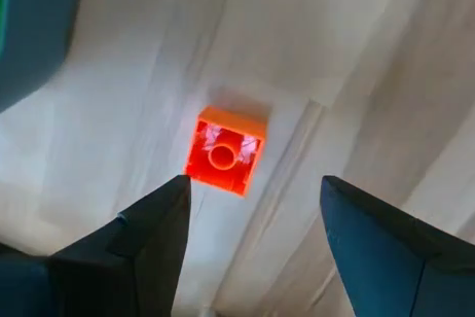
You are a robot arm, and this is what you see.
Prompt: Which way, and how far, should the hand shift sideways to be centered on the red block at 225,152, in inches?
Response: left: 0.5 inches

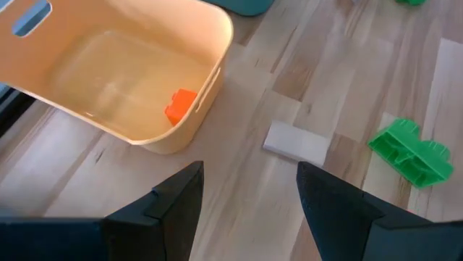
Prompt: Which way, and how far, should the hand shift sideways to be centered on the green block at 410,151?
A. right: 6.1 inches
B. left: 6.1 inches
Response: A. right: 6.1 inches

